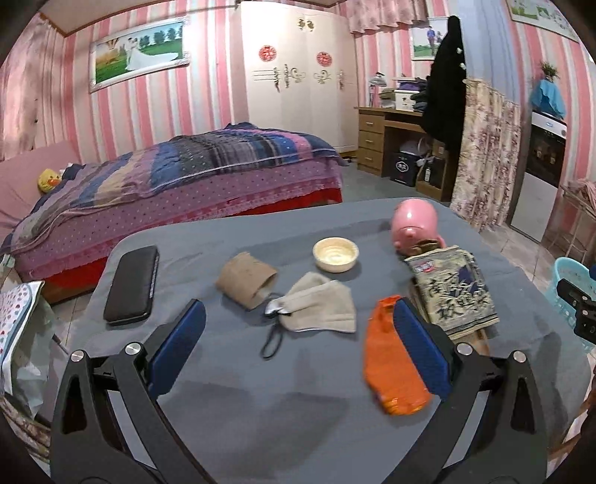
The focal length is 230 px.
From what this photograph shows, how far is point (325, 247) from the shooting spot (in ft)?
1.10

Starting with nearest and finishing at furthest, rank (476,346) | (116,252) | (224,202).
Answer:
(476,346), (116,252), (224,202)

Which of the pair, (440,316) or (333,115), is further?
(333,115)

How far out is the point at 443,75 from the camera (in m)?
1.07

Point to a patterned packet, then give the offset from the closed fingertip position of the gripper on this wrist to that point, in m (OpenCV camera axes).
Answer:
[453,288], offset (0.178, 0.024, 0.085)

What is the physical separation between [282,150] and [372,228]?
885mm

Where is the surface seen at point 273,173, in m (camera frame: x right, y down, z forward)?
(-0.124, -0.322, 1.126)

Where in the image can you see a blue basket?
(570, 276)

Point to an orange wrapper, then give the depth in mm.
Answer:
[390,372], 173 mm

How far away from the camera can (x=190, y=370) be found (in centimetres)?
18.4

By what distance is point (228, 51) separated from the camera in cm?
212.5

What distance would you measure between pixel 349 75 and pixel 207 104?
1903 millimetres

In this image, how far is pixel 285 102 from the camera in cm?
229.9

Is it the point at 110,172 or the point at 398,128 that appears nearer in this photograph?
the point at 110,172

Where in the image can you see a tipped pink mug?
[413, 225]

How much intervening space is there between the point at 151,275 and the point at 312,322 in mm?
238

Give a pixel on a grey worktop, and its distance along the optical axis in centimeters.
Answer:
[261, 409], 15.5 centimeters

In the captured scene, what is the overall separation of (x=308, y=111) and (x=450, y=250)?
8.846ft

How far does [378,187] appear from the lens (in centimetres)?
202.3

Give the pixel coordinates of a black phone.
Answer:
[132,285]

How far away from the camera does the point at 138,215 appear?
0.87 metres

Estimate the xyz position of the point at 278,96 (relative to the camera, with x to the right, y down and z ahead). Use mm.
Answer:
(-212, -1575, 2224)

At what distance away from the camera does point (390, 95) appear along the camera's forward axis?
2.09 m
